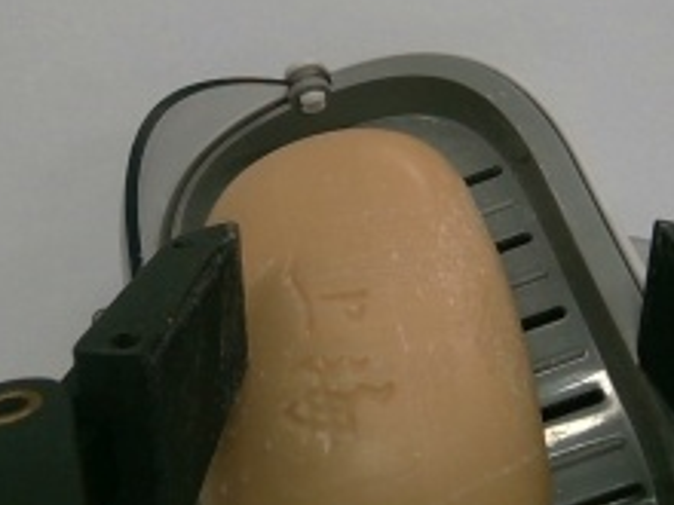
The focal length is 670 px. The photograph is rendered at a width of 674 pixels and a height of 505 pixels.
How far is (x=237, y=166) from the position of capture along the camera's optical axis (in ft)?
0.480

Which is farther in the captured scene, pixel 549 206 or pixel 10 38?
pixel 10 38

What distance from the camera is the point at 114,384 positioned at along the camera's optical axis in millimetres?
66

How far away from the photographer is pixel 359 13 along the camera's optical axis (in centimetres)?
21.8

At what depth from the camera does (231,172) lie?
0.478 ft

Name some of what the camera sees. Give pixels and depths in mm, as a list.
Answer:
- grey slotted soap dish [580,325]: 121 mm

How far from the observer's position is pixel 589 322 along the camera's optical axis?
0.394 ft

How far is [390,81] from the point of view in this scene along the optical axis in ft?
0.468

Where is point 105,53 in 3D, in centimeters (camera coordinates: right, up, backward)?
(-7.1, 6.2, -20.9)

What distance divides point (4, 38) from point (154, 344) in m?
0.184

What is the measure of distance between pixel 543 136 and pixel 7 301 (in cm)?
13.4

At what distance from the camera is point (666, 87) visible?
8.01 inches

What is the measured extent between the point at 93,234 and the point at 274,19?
91 millimetres

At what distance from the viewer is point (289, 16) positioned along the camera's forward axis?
217 millimetres

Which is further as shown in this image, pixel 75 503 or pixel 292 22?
pixel 292 22

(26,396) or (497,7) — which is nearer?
(26,396)

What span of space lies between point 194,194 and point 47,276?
0.056m

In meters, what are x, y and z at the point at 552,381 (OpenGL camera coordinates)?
(0.039, -0.023, -0.120)
